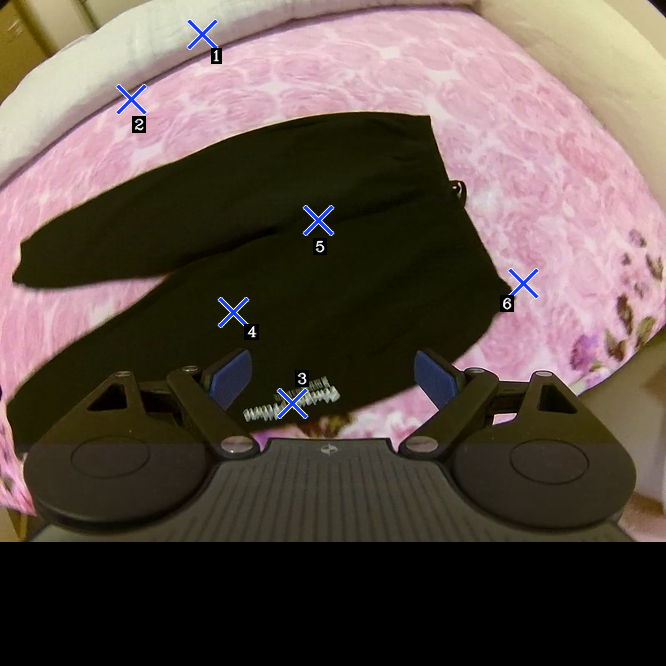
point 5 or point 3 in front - point 3
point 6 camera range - 350 millimeters
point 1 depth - 532 millimeters
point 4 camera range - 365 millimeters
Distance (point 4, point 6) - 371 millimeters
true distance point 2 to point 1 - 253 millimeters
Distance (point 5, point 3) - 226 millimeters
